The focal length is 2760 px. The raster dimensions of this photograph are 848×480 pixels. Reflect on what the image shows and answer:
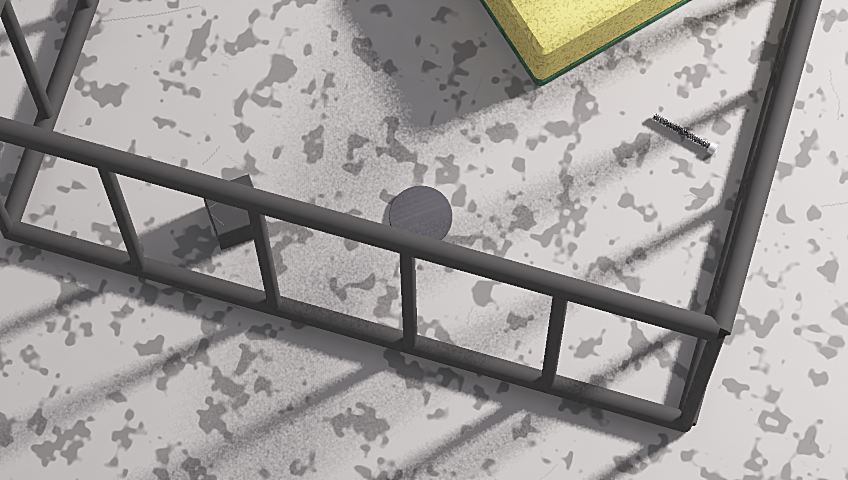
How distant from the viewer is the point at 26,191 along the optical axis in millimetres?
1034

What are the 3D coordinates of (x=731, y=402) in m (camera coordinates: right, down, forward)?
(0.113, 0.060, 1.017)

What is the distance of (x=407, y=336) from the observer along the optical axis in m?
1.000

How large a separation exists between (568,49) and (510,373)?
0.405 feet

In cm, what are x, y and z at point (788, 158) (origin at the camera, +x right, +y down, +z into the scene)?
(13.8, -3.1, 104.5)

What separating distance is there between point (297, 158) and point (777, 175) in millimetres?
181

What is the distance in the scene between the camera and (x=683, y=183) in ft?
3.420

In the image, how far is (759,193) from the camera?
90.0 cm

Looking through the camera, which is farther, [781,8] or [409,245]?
[781,8]

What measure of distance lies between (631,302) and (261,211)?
0.406ft

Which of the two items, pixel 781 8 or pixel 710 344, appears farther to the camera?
pixel 781 8

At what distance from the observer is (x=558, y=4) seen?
1025mm

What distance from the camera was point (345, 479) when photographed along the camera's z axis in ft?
3.310

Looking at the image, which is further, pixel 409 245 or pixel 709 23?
pixel 709 23

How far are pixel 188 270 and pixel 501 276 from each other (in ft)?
0.567

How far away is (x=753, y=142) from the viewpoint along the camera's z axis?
40.92 inches

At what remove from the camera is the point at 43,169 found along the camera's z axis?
41.15 inches
